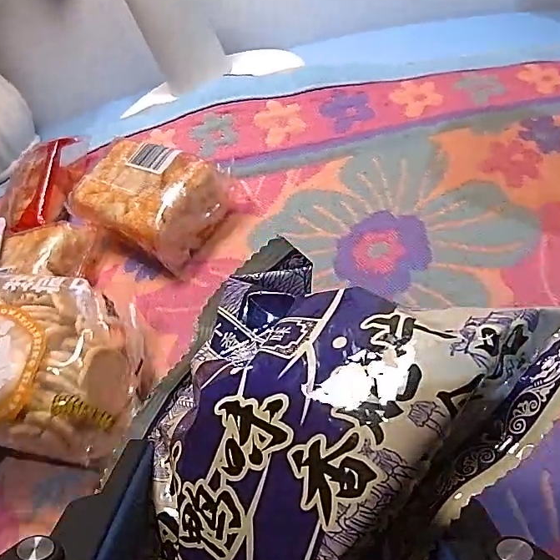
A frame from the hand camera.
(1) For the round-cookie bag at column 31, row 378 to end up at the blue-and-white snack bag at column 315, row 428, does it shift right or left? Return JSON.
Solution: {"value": "right"}
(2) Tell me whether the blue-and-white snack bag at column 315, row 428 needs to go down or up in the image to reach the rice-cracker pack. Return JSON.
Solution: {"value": "up"}
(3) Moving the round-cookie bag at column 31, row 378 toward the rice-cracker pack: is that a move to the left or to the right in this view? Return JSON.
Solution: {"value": "right"}
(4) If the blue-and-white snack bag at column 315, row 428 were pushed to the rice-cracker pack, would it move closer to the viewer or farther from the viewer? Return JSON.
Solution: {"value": "farther"}
